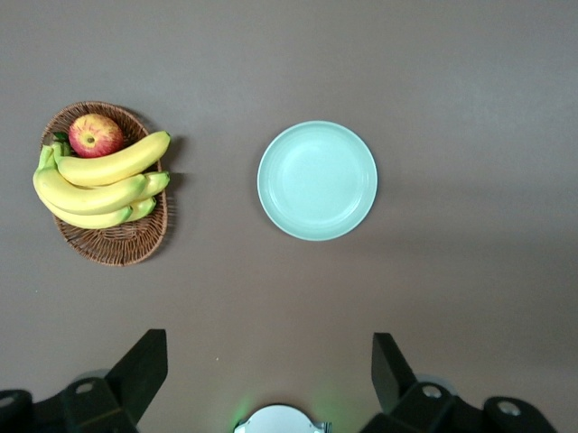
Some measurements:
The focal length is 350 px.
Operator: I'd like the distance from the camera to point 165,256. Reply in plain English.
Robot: Maybe 25 in.
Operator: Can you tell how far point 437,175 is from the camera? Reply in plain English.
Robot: Looks like 23 in.
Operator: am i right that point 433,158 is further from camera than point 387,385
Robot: Yes
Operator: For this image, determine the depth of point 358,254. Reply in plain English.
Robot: Maybe 25 in.
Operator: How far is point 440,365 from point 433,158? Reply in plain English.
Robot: Roughly 16 in in a straight line.
